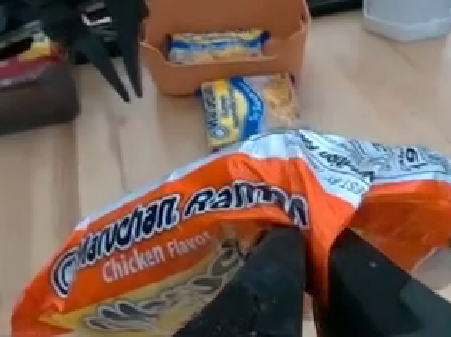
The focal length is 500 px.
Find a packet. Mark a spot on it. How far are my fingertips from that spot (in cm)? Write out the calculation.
Where the fingertips would meet: pixel (297, 235), depth ≈ 10.9 cm
Packet: pixel (249, 103), depth ≈ 53.5 cm
Ahead = object depth − fingertip depth = 53.5 − 10.9 = 42.6 cm
Right of the fingertips ≈ -1.0 cm
Down from the fingertips ≈ -6.8 cm
Total distance = √(ahead² + right² + down²) = √(42.6² + (-1.0)² + (-6.8)²) = 43.2 cm
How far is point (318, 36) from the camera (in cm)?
69.6
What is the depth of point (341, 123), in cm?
54.7
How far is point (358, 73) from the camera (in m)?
0.619
